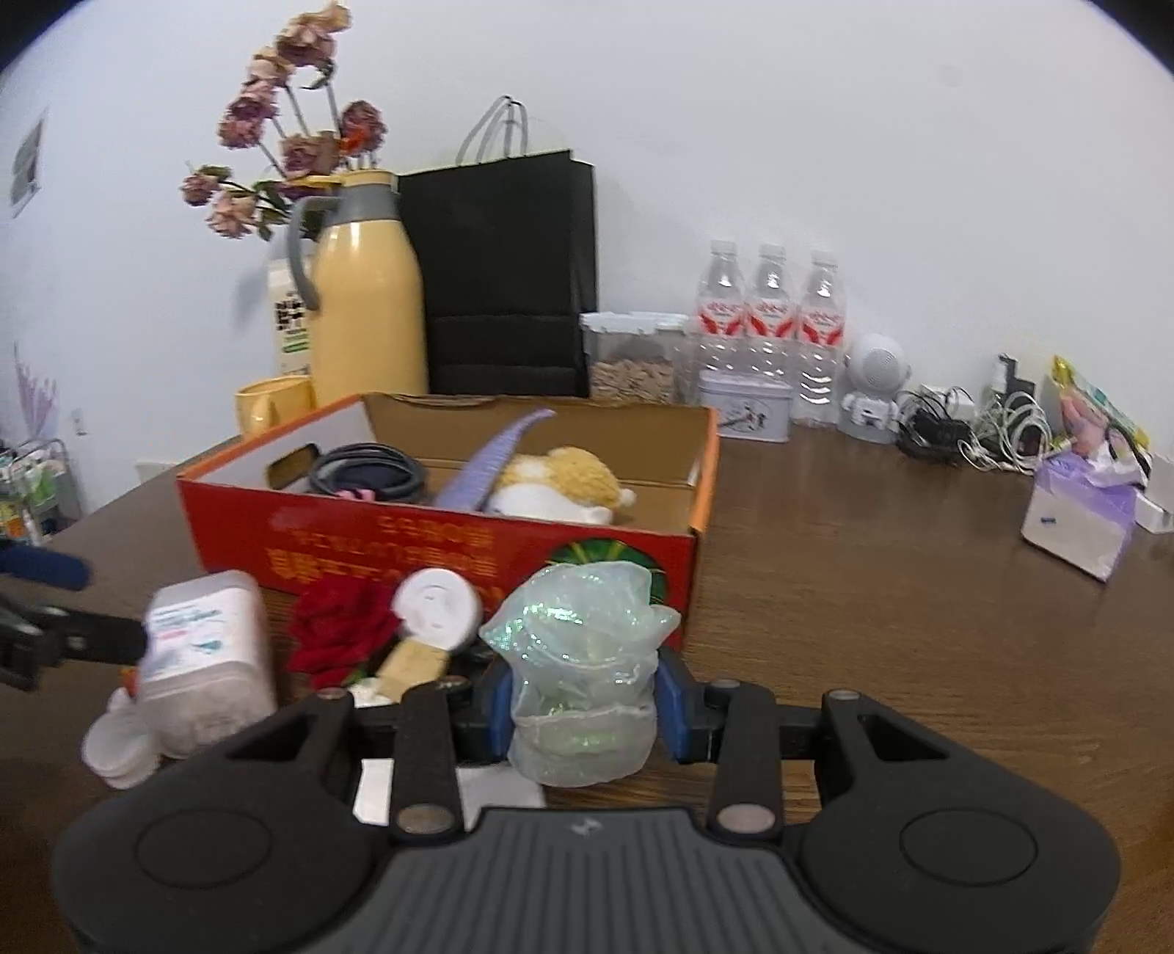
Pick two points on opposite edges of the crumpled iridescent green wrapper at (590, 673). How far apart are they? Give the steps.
Physical span ≈ 5.8 cm
Edges: (566, 565), (615, 780)
Span in the image = √((615 − 566)² + (780 − 565)²) = 221 px
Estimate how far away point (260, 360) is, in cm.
84.8
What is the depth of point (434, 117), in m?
0.603
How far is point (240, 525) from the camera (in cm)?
27.8
